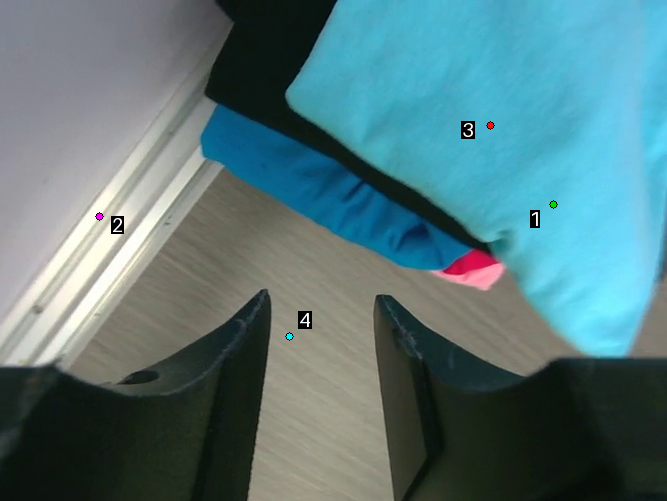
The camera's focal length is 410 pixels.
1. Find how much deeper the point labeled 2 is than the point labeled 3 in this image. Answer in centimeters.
Just about 14.9 cm.
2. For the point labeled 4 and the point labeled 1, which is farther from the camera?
I think the point labeled 4.
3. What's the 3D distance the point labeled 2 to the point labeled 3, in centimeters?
They're about 28.9 cm apart.
